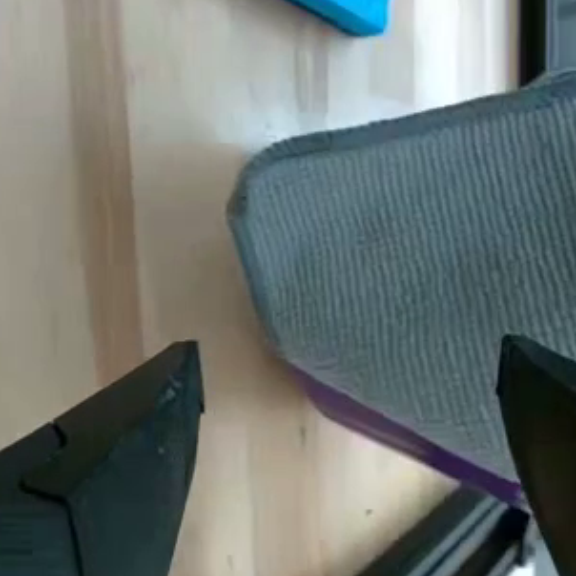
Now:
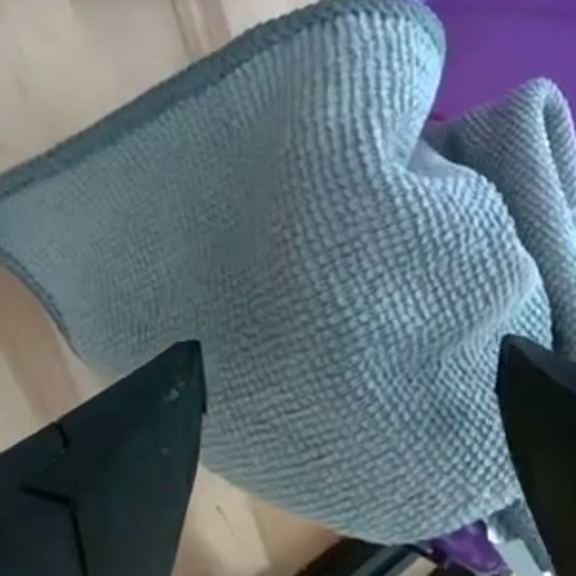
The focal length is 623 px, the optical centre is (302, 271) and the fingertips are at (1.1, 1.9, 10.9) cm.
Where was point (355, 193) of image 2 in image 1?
out of view
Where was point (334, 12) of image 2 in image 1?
out of view
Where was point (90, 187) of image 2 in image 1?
[367, 172]
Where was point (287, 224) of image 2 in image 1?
out of view
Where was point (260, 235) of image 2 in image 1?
out of view
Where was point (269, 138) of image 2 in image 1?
out of view
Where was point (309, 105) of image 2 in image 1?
out of view
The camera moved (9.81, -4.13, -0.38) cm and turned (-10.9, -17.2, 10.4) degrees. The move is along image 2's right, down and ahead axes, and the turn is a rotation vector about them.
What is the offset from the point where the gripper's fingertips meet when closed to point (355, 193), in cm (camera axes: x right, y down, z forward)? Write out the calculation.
In image 1: out of view, so can't triangulate
Estimated depth ~ 10.3 cm
Right of the camera = (x - centre x) * depth / focal length = (355 - 302) * 10.3 / 623 = 0.9 cm
Down from the camera = (y - centre y) * depth / focal length = (193 - 271) * 10.3 / 623 = -1.3 cm
From the fingertips = (right, down, depth) - fingertips = (0.9, -1.3, 10.3) - (1.1, 1.9, 10.9) = (-0.2, -3.2, -0.6) cm
Between the fingers? no
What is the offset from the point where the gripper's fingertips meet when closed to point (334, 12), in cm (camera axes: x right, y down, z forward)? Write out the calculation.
In image 1: out of view, so can't triangulate
Estimated depth ~ 10.5 cm
Right of the camera = (x - centre x) * depth / focal length = (334 - 302) * 10.5 / 623 = 0.5 cm
Down from the camera = (y - centre y) * depth / focal length = (12 - 271) * 10.5 / 623 = -4.4 cm
From the fingertips = (right, down, depth) - fingertips = (0.5, -4.4, 10.5) - (1.1, 1.9, 10.9) = (-0.6, -6.3, -0.4) cm
Between the fingers? no
